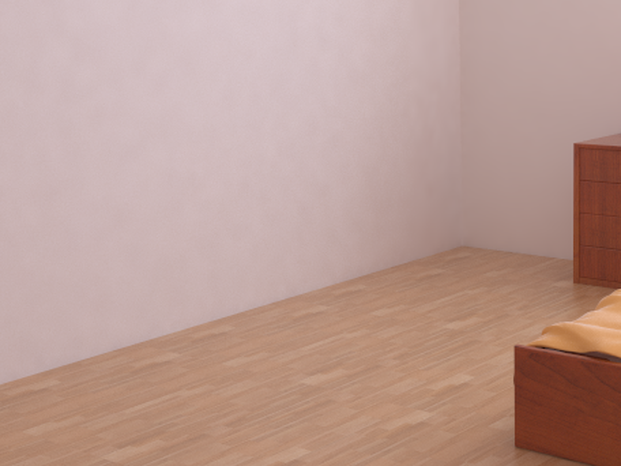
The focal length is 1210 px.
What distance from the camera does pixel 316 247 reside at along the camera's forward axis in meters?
5.30

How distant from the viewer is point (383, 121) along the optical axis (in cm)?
556

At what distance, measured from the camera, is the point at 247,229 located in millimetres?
4973

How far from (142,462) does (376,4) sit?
273 cm

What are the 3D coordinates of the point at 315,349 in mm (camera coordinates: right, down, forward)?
(20, 424, 4418)

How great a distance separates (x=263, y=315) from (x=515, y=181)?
5.29 ft

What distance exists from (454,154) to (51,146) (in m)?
2.38

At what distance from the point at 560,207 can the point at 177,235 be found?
1978 mm

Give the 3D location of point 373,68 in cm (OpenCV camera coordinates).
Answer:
(29, -74, 547)

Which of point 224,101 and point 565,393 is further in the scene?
point 224,101

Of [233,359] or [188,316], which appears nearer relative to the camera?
[233,359]

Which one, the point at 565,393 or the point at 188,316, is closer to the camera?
the point at 565,393

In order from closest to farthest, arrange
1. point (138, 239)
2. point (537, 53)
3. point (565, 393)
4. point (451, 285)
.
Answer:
point (565, 393) → point (138, 239) → point (451, 285) → point (537, 53)

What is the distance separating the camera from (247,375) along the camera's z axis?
13.6ft

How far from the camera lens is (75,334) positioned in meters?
4.39

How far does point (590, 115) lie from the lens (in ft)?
18.1

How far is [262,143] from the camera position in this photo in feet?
16.4

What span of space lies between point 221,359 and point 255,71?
48.8 inches

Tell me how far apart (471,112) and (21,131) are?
254 centimetres

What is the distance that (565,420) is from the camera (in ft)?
10.6

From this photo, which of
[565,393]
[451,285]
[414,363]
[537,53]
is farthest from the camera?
[537,53]

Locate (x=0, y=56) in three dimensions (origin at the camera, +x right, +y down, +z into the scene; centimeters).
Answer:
(-101, -58, 406)

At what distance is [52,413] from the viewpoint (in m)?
3.86
